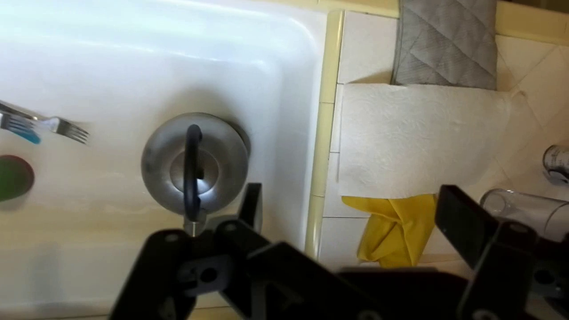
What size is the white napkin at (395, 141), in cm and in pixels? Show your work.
Real size ≈ 25.7 cm
Edge pixels: (340, 139), (497, 145)
Size in pixels = √((497 − 340)² + (145 − 139)²) = 157 px
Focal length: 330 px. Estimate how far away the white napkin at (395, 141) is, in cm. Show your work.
Distance = focal length × real size ÷ size in pixels = 330 × 25.7 ÷ 157 = 54.0 cm
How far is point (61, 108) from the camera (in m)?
0.575
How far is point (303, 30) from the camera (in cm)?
50.6
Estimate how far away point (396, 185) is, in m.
0.510
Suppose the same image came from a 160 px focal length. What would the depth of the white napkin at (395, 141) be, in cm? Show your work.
Distance = focal length × real size ÷ size in pixels = 160 × 25.7 ÷ 157 = 26.2 cm
